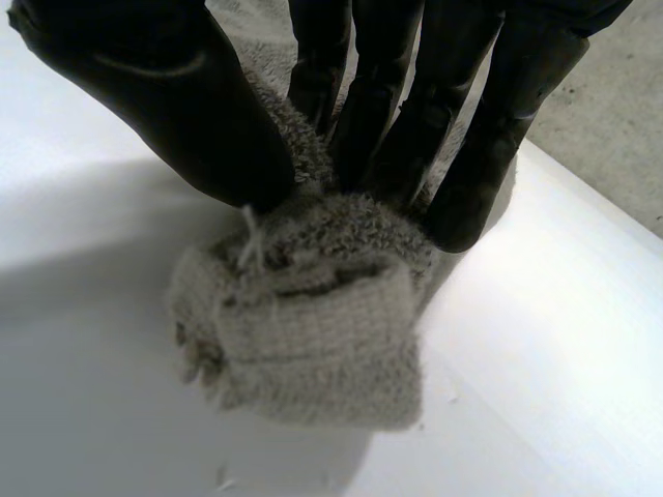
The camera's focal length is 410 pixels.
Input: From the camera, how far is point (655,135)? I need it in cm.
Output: 49.0
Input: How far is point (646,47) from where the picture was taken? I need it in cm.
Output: 47.5
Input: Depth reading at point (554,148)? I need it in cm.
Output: 55.2
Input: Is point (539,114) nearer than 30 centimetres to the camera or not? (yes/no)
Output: No
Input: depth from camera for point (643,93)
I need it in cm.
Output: 48.7
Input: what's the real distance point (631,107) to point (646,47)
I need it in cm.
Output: 6.6
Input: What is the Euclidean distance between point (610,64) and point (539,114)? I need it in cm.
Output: 9.3
